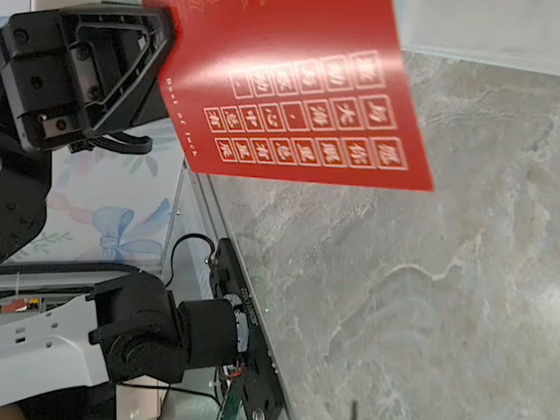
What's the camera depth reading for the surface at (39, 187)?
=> 14.5in
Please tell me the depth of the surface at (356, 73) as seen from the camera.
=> 6.7in
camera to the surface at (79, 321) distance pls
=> 19.5in
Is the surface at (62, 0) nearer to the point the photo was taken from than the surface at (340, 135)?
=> nope
